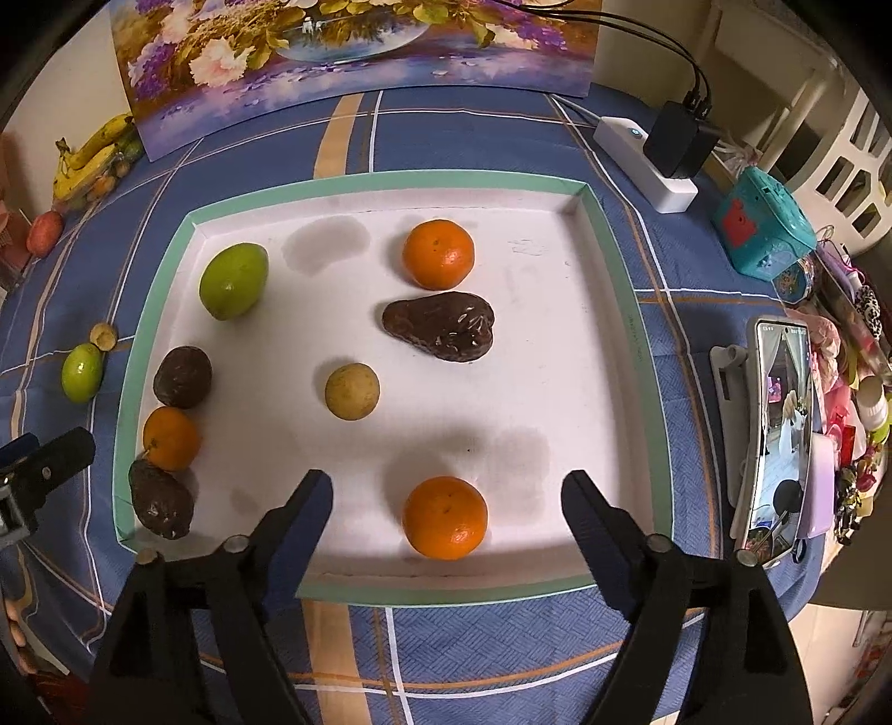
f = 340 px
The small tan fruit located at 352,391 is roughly 2.6 cm across.
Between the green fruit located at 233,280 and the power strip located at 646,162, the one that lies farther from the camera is the power strip.
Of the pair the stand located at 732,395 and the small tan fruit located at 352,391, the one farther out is the stand.
